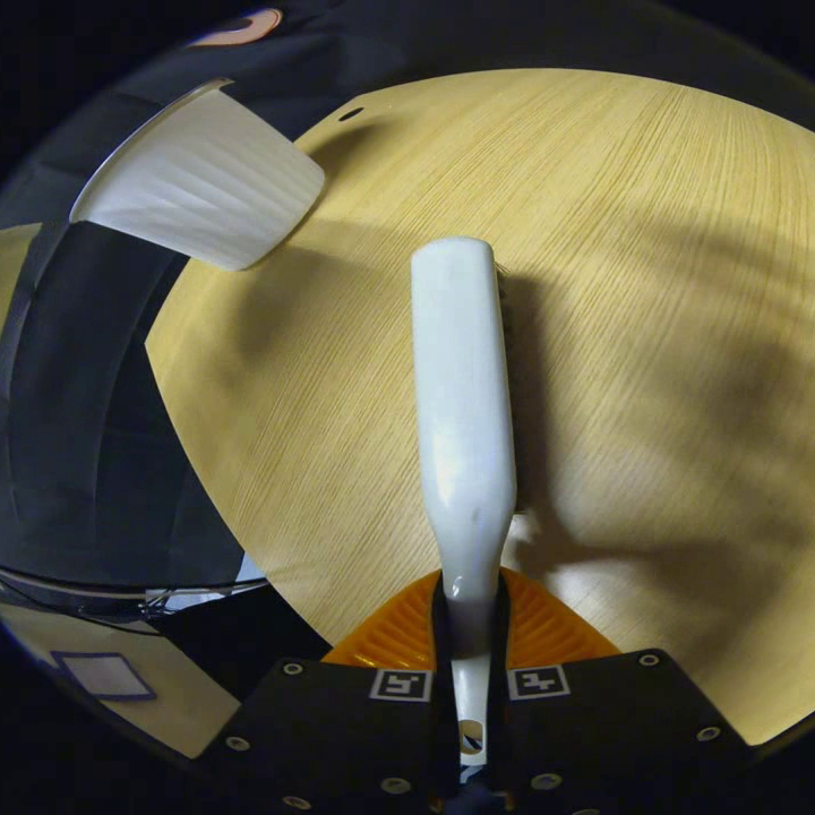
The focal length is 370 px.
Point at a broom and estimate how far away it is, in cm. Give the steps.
Position in the image: (465, 395)
Edge pixels: (424, 507), (514, 501)
Apparent size = sqrt((514 - 424)**2 + (507 - 501)**2) = 90 px
Actual size ~ 2.8 cm
Depth = focal length * actual size / apparent size = 370 * 2.8 / 90 = 11.5 cm
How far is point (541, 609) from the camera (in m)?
0.10
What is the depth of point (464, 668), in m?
0.11
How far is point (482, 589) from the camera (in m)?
0.11
